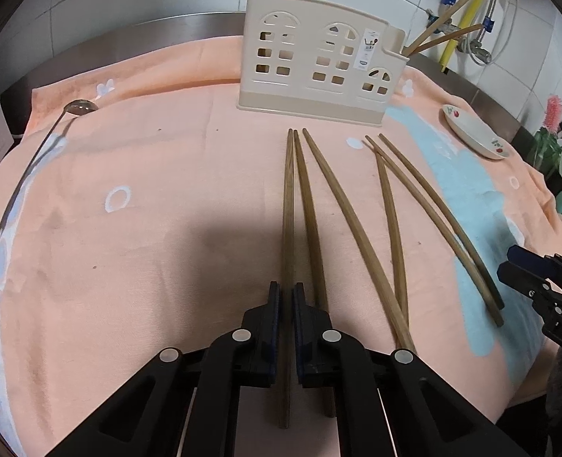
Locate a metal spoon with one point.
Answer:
(33, 163)

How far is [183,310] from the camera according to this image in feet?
0.369

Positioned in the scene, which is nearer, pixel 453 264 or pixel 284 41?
pixel 453 264

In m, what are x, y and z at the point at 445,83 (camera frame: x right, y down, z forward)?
(0.388, -0.348, 0.369)

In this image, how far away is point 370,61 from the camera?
19.6 centimetres

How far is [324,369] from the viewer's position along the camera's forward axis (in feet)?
0.212

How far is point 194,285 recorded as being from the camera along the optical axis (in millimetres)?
122

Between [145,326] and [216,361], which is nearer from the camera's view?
[216,361]

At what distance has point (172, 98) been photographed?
0.814 feet

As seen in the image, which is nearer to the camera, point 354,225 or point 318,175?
point 354,225

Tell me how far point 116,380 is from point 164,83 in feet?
1.119

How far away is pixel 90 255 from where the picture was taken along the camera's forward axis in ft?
0.388

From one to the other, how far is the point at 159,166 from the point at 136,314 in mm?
121

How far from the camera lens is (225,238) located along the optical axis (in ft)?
0.470

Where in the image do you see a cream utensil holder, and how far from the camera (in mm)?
(314, 61), 198 mm

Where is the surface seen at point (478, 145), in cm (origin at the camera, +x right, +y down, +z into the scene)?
(36.3, -15.5, 29.5)

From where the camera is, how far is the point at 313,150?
209 mm

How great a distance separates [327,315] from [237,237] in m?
0.078

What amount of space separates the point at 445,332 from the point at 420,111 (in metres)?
0.427
